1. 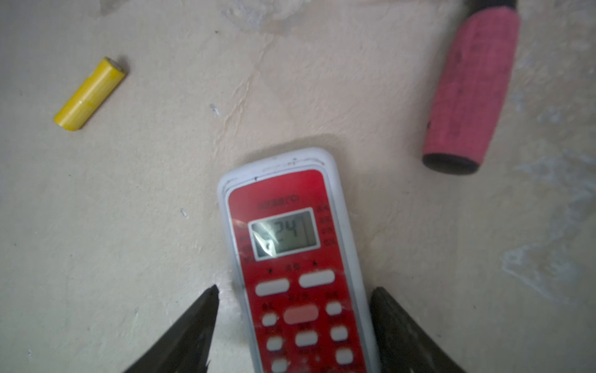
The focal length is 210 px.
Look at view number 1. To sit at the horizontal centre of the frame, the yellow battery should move right.
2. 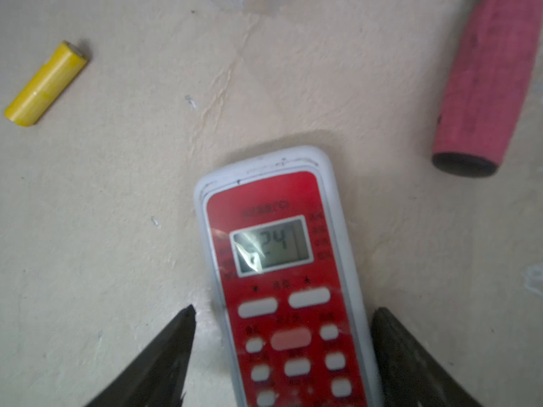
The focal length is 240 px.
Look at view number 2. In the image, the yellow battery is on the left.
